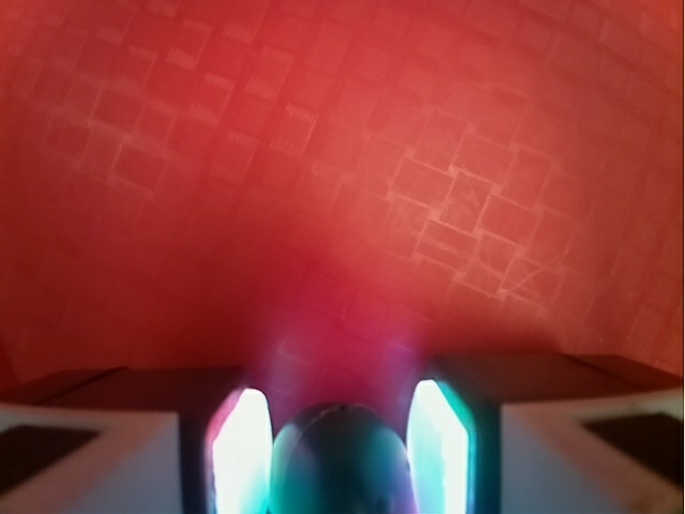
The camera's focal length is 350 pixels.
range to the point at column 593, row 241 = 6.3 cm.
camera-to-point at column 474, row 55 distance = 6.2 cm.
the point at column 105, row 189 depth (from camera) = 6.7 cm.
